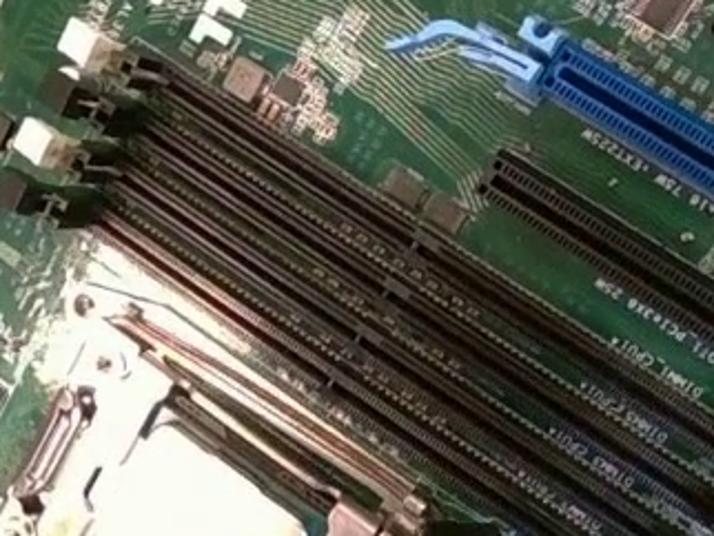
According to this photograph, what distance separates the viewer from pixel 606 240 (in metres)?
0.142

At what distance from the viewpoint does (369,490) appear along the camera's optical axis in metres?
0.165

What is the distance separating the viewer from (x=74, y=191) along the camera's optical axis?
0.172 m

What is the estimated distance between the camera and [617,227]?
142mm

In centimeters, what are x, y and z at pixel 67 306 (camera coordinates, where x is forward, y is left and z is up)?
(18.5, 6.1, -0.8)

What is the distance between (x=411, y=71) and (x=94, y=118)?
5.8 cm

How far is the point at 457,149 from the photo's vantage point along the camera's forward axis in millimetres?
159

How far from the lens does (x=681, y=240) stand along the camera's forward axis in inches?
5.84

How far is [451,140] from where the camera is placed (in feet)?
0.523

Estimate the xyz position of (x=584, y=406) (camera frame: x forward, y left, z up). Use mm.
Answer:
(151, -40, -24)

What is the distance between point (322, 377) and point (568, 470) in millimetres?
49

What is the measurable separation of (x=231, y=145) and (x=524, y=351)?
0.219ft

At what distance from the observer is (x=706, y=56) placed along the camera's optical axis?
0.146 meters

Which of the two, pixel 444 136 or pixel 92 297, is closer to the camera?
pixel 444 136

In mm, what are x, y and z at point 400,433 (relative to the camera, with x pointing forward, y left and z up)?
(161, -8, -31)

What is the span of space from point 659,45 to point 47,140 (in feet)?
0.356

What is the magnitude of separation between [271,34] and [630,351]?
3.47 inches

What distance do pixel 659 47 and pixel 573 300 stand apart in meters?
0.045

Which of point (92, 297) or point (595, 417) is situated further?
point (92, 297)

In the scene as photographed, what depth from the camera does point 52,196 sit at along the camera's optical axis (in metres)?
0.166
